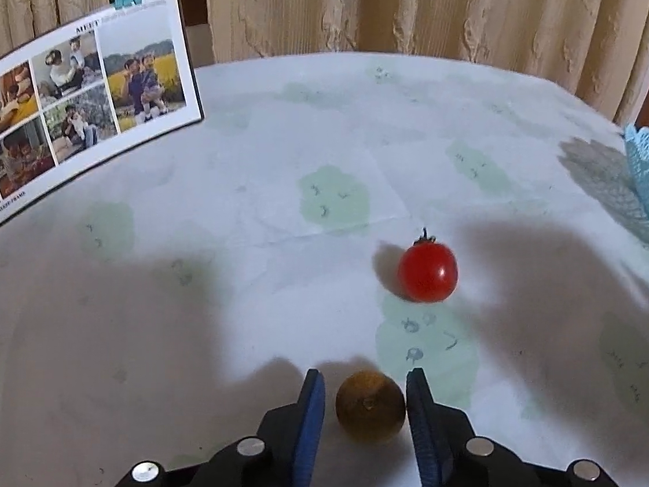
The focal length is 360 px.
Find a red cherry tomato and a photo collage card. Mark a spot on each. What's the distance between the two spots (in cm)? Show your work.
Red cherry tomato: at (428, 270), depth ≈ 15.9 cm
Photo collage card: at (103, 85), depth ≈ 20.8 cm
Offset in the image plane ≈ 30.5 cm
Depth offset = 20.8 - 15.9 = 4.9 cm
Straight-line distance = √(offset in the image plane² + depth offset²) = √(30.5² + 4.9²) = 30.9 cm
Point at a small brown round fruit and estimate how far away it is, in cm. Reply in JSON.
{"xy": [370, 398], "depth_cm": 11.7}
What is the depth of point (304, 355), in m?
0.149
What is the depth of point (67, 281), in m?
0.159
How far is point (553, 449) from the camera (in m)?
0.127
